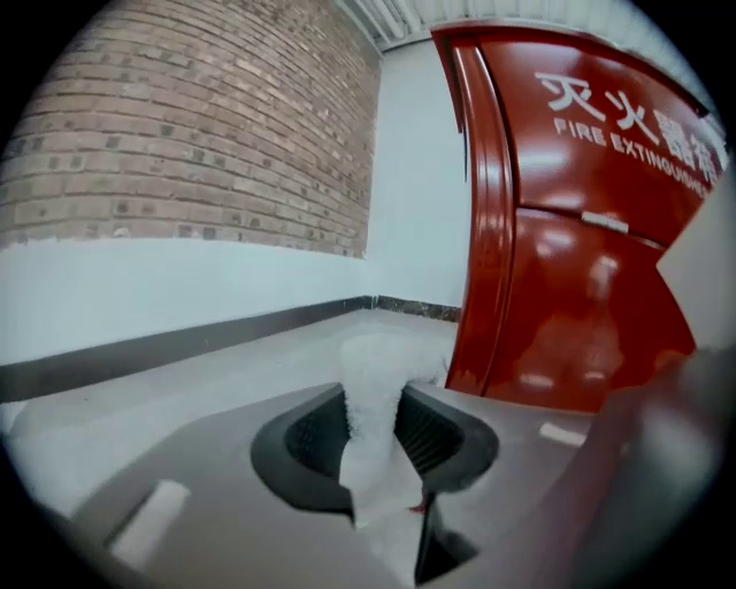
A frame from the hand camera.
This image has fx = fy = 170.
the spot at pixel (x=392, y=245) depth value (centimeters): 115.2
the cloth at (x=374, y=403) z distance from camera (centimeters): 8.5
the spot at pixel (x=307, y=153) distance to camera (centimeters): 66.2
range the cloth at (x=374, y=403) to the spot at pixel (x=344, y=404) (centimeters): 1.8
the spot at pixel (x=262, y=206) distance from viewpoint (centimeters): 55.9
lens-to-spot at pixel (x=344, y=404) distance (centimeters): 8.9
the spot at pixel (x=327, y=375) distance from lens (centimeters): 42.4
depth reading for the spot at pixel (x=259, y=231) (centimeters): 57.2
